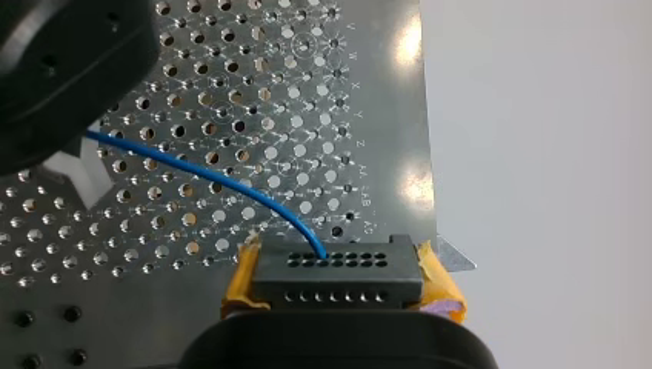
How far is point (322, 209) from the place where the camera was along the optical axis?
0.324 meters

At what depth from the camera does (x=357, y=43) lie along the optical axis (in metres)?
0.319

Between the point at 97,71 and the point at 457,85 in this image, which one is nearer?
the point at 97,71

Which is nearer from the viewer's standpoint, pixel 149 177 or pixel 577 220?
pixel 149 177

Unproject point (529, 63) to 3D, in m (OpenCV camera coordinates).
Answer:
(0.152, -0.101, 0.351)

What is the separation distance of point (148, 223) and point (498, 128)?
26.4 cm

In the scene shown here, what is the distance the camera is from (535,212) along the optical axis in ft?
1.185

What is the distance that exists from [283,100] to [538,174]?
0.669 ft

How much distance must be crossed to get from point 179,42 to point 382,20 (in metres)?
0.138

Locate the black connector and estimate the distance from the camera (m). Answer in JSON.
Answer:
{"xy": [339, 266], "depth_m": 0.114}

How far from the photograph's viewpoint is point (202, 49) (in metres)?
0.309

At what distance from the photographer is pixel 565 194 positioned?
1.194ft

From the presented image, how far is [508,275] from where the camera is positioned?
362 millimetres

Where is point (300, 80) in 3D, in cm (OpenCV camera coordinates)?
(-1.9, -8.0, 31.7)

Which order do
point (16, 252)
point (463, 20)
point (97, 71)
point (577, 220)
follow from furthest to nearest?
point (577, 220)
point (463, 20)
point (16, 252)
point (97, 71)

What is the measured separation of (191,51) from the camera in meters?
0.309

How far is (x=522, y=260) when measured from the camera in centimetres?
36.2

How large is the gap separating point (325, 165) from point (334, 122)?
0.031 metres
